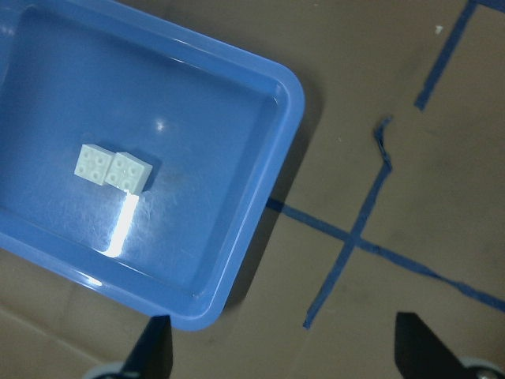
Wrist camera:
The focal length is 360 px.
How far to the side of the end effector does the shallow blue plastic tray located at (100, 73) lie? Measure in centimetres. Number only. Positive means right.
-16.8

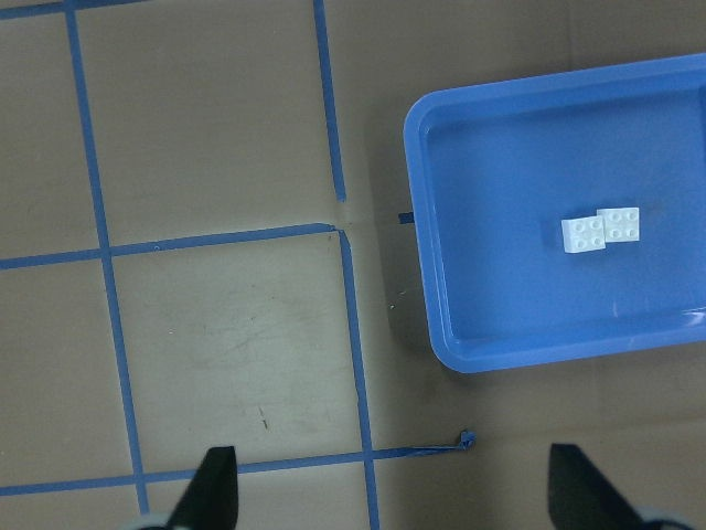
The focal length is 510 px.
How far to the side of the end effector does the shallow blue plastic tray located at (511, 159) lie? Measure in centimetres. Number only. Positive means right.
14.0

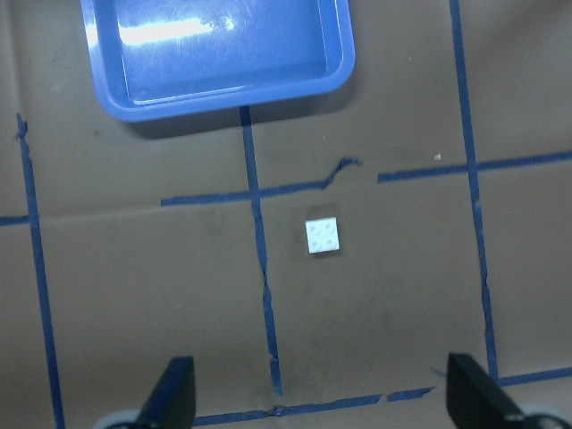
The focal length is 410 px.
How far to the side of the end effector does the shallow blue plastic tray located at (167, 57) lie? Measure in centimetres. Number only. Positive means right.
-14.3

